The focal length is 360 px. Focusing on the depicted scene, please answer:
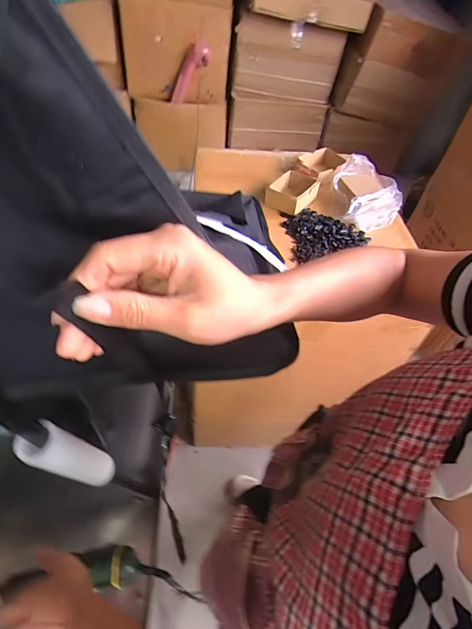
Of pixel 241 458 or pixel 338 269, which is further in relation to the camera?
pixel 241 458

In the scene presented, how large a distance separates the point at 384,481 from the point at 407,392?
3.09 inches

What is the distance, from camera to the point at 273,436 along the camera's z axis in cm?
140.0

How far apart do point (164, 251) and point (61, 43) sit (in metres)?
0.097

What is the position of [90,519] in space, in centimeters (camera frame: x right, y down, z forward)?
(-28.0, 39.4, 69.1)

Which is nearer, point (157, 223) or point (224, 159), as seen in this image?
point (157, 223)

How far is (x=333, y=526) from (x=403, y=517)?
5.6 centimetres

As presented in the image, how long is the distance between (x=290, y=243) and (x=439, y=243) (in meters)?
1.272

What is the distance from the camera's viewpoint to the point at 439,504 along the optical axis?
0.203 m

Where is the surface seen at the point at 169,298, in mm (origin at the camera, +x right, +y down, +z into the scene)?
(-39, -9, 209)

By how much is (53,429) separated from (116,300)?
0.285 meters

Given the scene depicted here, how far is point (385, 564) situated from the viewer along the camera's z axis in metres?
0.209

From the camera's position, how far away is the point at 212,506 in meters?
1.381

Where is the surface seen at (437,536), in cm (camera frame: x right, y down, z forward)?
(10.9, 12.0, 19.3)

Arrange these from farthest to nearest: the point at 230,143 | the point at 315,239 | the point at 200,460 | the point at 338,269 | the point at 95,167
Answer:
the point at 230,143, the point at 200,460, the point at 315,239, the point at 338,269, the point at 95,167

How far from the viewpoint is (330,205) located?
3.523ft

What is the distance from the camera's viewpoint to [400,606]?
0.629ft

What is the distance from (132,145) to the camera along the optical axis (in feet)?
0.621

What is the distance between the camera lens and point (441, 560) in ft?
0.611

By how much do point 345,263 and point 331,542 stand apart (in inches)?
8.68

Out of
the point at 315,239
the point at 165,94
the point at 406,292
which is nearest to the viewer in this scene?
the point at 406,292

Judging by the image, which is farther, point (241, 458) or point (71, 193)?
point (241, 458)

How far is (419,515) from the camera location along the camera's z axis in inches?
8.19
